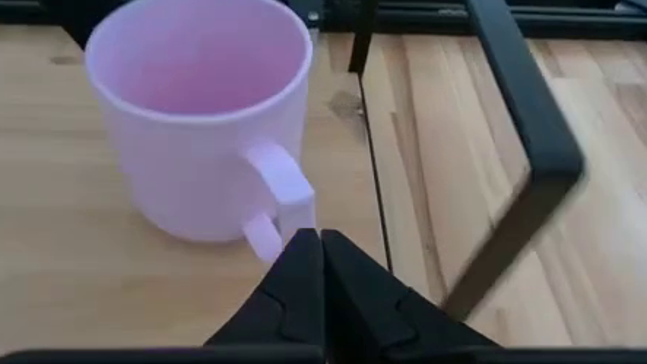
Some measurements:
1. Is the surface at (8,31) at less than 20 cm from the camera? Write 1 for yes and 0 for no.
0
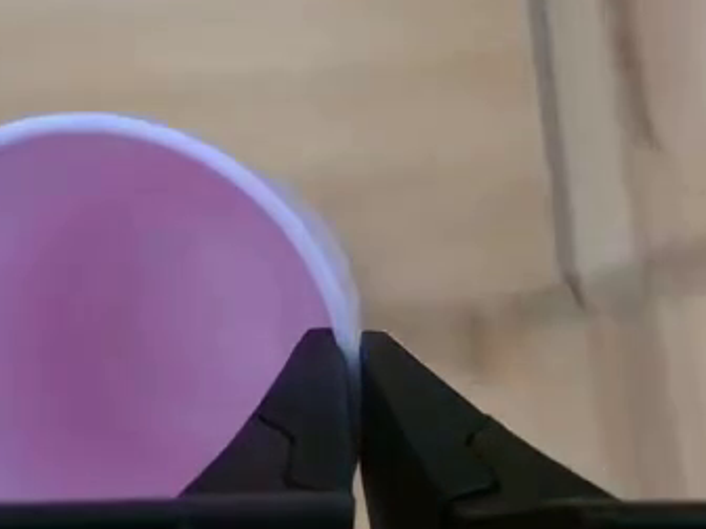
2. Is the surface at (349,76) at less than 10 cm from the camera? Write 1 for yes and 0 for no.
0
